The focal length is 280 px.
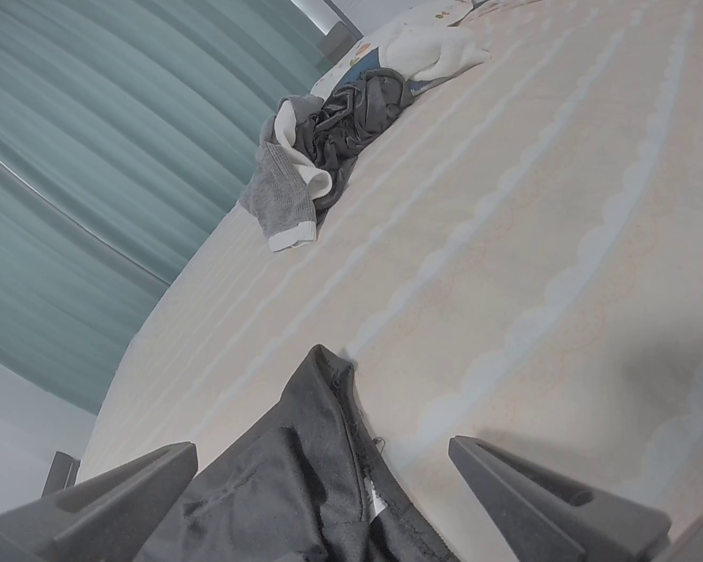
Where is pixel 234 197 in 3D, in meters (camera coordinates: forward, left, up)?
(1.472, 0.655, 0.488)

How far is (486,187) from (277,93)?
156.1 cm

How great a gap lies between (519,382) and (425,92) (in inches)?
18.16

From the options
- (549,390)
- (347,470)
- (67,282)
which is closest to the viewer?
(549,390)

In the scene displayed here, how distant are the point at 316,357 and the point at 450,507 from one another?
11.2 centimetres

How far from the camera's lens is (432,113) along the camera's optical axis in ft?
1.10

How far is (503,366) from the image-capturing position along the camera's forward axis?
11.5cm

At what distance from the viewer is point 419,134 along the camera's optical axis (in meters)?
0.32

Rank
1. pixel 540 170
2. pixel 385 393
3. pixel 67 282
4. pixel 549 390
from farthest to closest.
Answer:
pixel 67 282, pixel 540 170, pixel 385 393, pixel 549 390

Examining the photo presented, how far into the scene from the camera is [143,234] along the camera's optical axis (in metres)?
1.35

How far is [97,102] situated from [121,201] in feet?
1.88

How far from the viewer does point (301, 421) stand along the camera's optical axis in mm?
151

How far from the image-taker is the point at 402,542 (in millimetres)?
85

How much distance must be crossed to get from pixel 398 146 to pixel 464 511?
0.36m

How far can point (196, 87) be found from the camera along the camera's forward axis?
1.15 m

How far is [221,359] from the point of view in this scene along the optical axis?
0.994ft

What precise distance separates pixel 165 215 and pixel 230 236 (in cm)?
98.2

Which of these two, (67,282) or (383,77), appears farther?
(67,282)

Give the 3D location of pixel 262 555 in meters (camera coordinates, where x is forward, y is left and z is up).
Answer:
(0.099, 0.043, -0.143)

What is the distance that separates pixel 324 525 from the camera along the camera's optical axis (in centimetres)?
9.9

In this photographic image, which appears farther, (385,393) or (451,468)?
(385,393)

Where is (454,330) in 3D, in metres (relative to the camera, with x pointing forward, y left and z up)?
(0.143, -0.055, -0.025)

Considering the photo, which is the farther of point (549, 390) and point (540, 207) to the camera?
point (540, 207)
